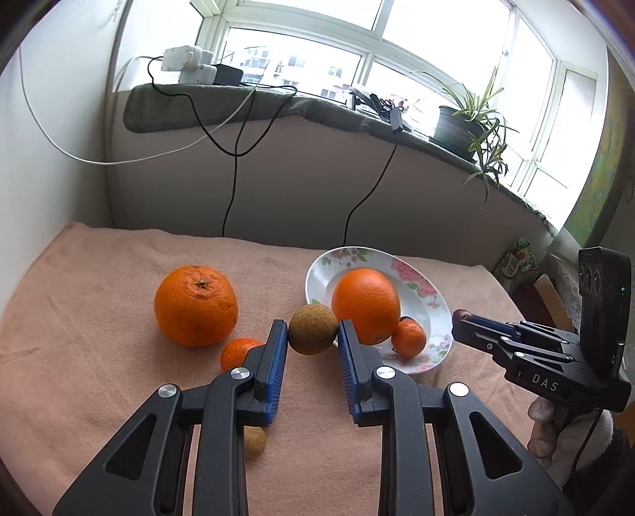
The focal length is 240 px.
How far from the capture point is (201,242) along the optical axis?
28.7cm

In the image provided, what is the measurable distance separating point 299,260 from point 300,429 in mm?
205

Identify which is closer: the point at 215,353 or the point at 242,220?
the point at 215,353

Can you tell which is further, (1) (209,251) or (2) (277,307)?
(1) (209,251)

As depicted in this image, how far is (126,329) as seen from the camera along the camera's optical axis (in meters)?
0.17

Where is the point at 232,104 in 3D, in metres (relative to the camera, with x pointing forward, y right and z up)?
(0.305, -0.125, 0.248)

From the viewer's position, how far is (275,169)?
38.7 centimetres

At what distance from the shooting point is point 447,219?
0.54 meters

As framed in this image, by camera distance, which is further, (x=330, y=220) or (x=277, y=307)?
(x=330, y=220)

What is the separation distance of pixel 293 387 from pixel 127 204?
1.472 ft

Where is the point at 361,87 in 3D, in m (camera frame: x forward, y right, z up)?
(0.614, 0.155, 0.559)

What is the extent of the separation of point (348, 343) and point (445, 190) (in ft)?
1.72

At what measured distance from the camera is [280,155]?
37.3cm

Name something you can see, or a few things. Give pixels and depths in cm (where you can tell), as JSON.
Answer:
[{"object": "flowered plate", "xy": [430, 301], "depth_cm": 27.9}, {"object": "potted plant", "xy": [472, 123]}, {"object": "round brown fruit", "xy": [313, 329], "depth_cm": 11.3}]

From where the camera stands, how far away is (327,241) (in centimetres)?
50.1

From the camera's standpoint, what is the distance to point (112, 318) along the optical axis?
17.0 cm

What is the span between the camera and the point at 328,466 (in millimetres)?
133

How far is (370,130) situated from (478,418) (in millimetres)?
431
